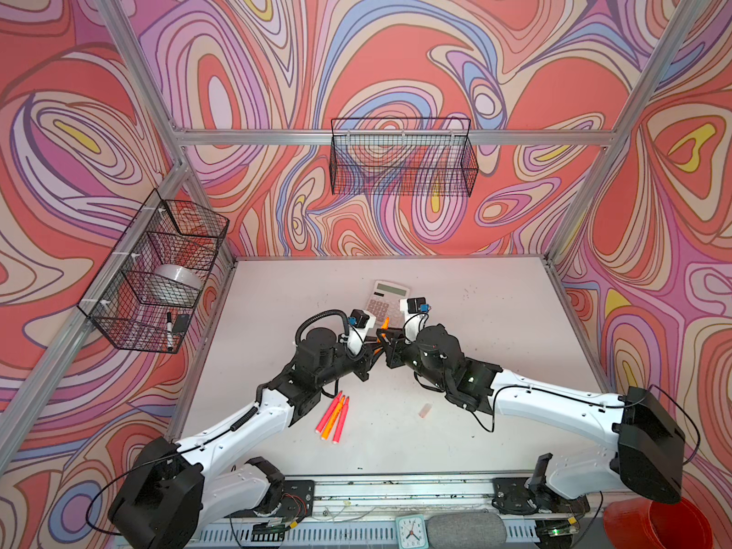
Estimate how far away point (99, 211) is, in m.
0.684
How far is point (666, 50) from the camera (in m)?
0.771
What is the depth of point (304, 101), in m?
0.879
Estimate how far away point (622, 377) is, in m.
0.924
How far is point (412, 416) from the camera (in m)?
0.866
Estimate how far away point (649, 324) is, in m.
0.829
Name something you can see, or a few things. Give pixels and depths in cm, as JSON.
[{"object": "silver tape roll", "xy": [171, 285], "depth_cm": 70.9}, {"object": "aluminium base rail", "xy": [362, 512], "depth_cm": 73.5}, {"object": "red bucket", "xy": [683, 523], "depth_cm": 62.4}, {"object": "orange pen in bundle", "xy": [338, 407], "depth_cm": 86.9}]
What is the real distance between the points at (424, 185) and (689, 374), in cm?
80.8
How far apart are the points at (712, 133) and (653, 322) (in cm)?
41.8
